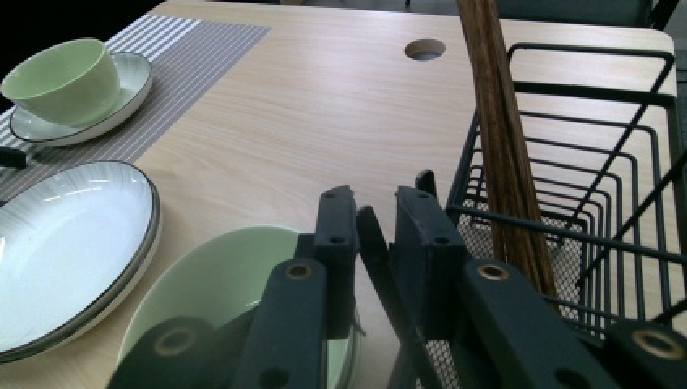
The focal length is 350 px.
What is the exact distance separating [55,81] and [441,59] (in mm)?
494

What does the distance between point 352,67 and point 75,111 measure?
0.333m

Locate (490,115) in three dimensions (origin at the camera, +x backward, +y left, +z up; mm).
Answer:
(-162, -68, 36)

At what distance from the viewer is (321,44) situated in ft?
1.584

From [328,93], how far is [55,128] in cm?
34.5

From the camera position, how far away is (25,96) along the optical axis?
0.419m

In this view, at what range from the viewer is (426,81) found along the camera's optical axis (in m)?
0.396

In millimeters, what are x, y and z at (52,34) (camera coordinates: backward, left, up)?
(-1223, 1014, 553)

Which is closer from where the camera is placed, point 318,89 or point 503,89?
point 503,89

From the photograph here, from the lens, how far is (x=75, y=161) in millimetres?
417

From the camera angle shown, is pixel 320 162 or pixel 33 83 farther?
pixel 33 83

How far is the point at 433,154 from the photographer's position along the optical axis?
1.081 ft

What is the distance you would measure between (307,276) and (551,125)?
1.109 feet

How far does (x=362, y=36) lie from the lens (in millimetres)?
479

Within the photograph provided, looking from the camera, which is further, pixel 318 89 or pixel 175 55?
pixel 175 55

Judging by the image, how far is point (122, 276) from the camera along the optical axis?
0.254 meters

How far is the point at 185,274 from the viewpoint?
0.207m

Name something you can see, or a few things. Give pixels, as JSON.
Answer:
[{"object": "black wire basket", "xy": [595, 190]}]
